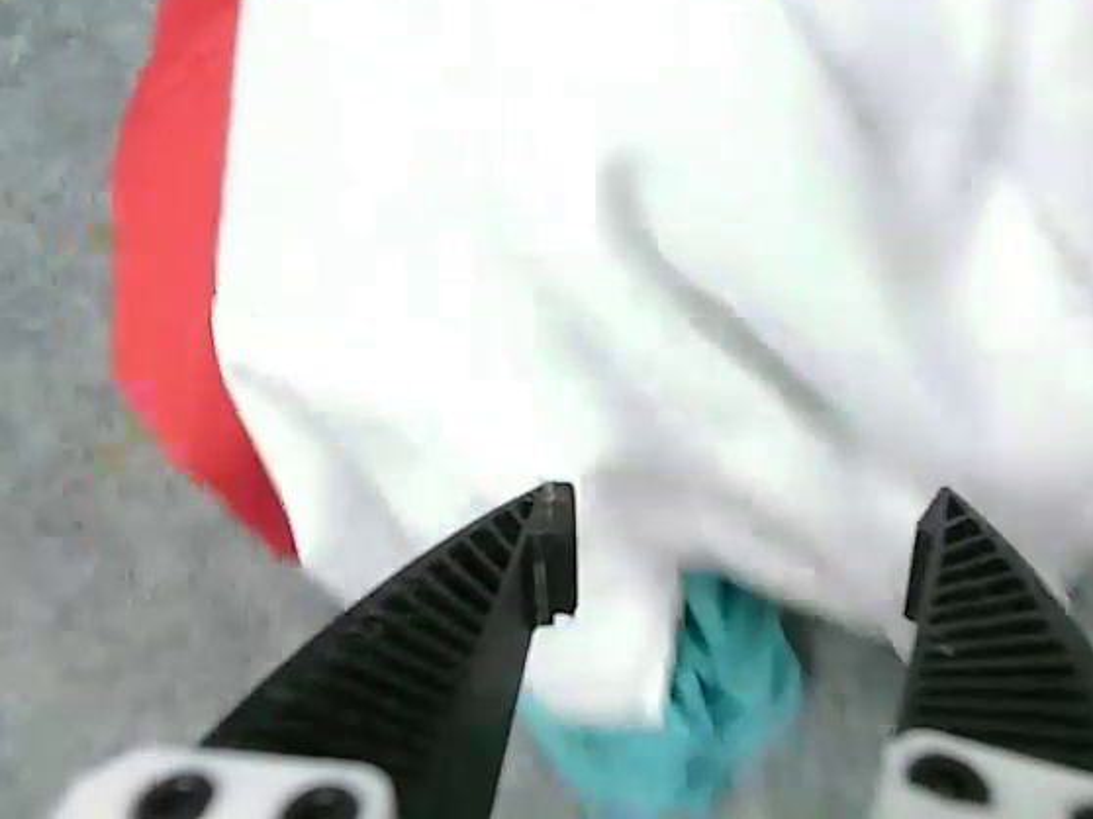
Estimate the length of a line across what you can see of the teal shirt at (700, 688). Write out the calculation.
Physical span ≈ 5.4 cm
Endpoints: (573, 785), (784, 625)
Apparent span = √((784 − 573)² + (785 − 625)²) = 265 px
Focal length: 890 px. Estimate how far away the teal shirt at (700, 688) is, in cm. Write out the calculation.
Distance = focal length × physical span ÷ apparent span = 890 × 5.4 ÷ 265 = 18.1 cm
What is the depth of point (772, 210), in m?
0.181
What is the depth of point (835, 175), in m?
0.180
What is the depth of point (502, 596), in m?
0.104
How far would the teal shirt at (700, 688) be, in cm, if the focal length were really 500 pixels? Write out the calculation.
Distance = focal length × physical span ÷ apparent span = 500 × 5.4 ÷ 265 = 10.2 cm
